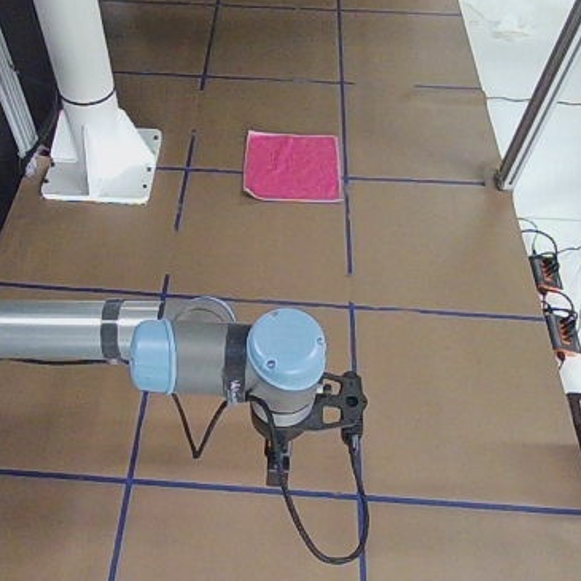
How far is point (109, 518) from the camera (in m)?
0.98
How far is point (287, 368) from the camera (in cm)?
54.5
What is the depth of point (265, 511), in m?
0.99
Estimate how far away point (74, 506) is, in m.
1.00
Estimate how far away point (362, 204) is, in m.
1.41
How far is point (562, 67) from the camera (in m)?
1.17
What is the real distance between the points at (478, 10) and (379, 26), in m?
0.52
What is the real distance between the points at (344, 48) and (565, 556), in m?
1.49
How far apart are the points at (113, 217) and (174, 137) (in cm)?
31.6
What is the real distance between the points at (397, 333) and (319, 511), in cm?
40.7
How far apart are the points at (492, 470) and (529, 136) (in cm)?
74.5
